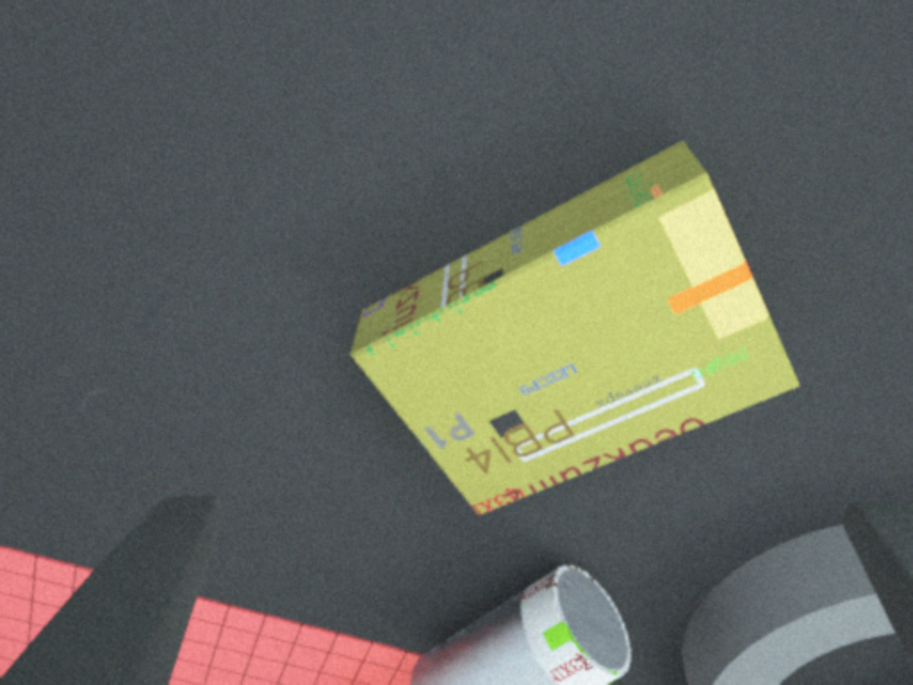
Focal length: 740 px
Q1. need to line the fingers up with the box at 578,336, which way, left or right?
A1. right

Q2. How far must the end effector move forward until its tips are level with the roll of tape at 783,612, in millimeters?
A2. 56 millimeters

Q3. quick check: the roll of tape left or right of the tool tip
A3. right

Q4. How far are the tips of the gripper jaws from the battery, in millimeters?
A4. 115 millimeters

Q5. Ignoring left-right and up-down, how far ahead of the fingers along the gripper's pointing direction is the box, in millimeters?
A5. 57 millimeters

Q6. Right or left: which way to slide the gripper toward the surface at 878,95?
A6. right

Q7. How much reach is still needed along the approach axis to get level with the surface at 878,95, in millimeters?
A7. 77 millimeters

